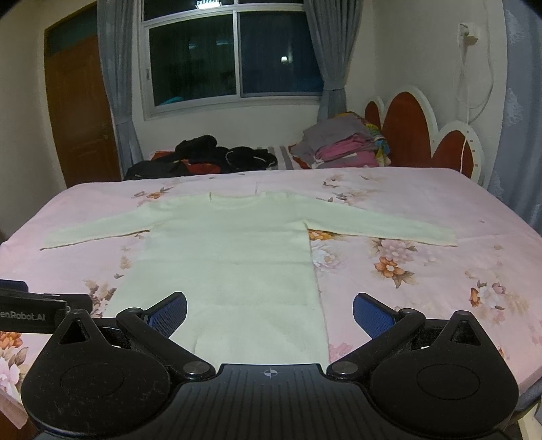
In camera coordinates, pixel (376, 203) has a depth of 67.5cm.
Of pixel (261, 110) and pixel (437, 141), the camera is farther from pixel (261, 110).
From where the picture was taken, pixel (418, 93) is about 119.3cm away.
The camera sees pixel (437, 294) at a depth of 38.2cm.
The range from the camera to pixel (160, 193) is 76.6cm.
